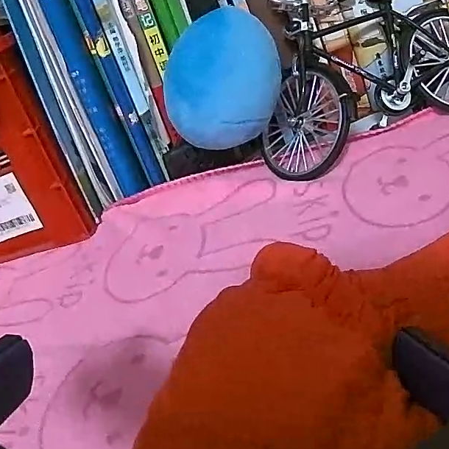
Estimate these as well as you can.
Q: In image terms, which way, right or left, should the gripper shift to go from the blue plush egg at (221,79) over to the toy bicycle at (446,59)?
Options: left | right
A: right
Q: From the viewpoint of someone looking back toward the camera, is the toy bicycle left of the blue plush egg at (221,79)?
Options: no | yes
A: yes
